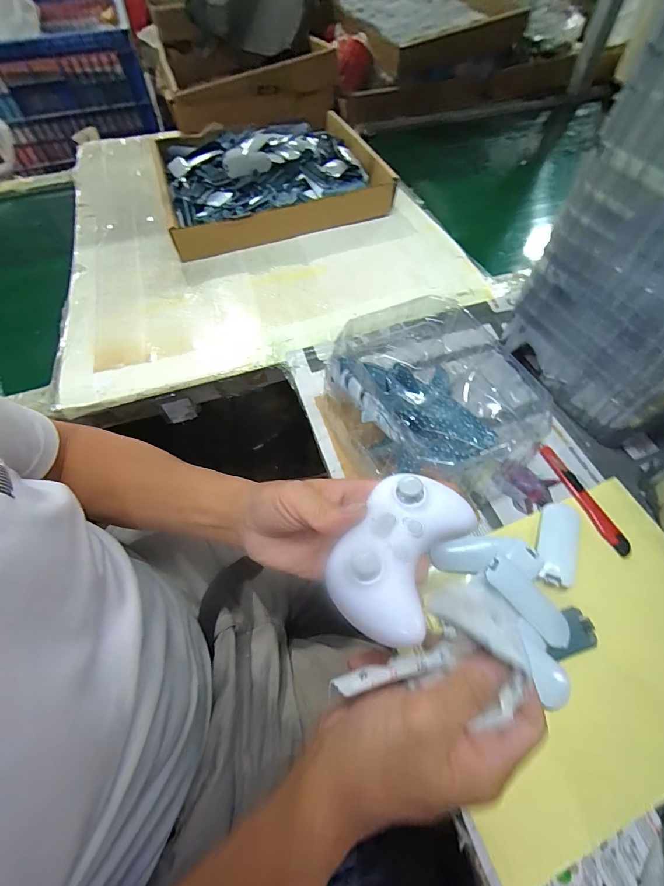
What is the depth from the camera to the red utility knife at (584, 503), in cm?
37.8
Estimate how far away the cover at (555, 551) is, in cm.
35.2
